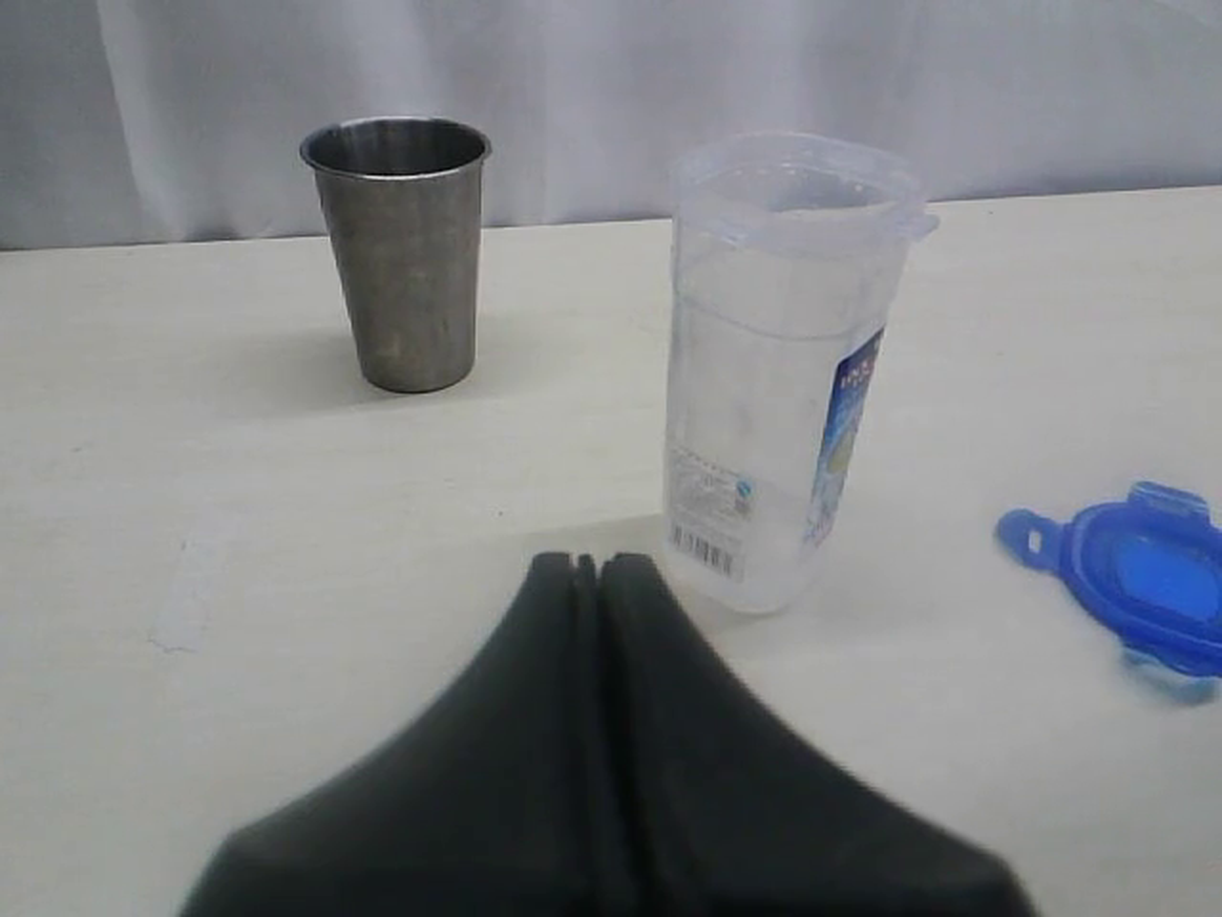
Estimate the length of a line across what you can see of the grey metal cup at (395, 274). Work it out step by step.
Physical span ≈ 14.1 cm
Endpoints: (395, 119), (395, 390)
Apparent span = 390 - 119 = 271 px
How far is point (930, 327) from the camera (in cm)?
58.8
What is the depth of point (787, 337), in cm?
29.7
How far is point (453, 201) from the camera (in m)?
0.449
